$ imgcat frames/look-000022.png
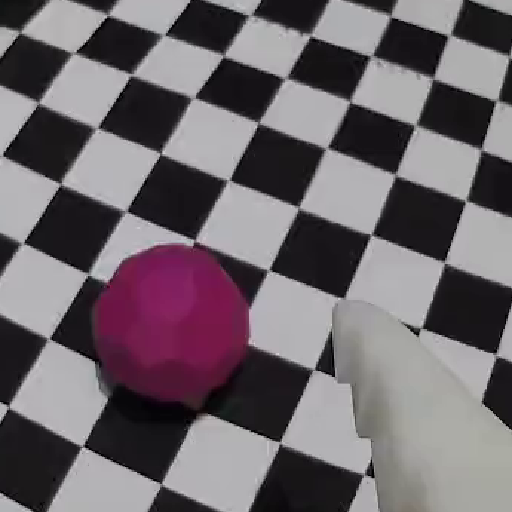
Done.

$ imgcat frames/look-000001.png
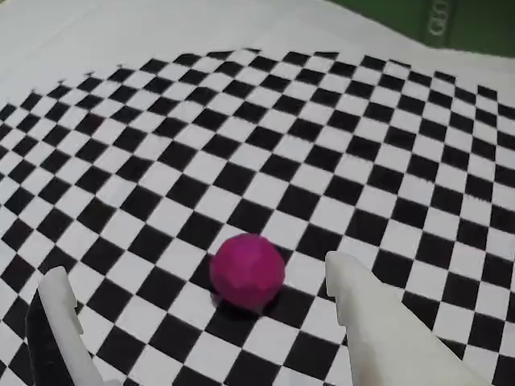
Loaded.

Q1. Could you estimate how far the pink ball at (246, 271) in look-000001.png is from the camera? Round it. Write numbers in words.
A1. Seven inches.

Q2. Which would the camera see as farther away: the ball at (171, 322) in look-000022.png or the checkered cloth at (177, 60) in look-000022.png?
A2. The checkered cloth.

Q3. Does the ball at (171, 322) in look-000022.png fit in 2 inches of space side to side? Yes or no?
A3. Yes.

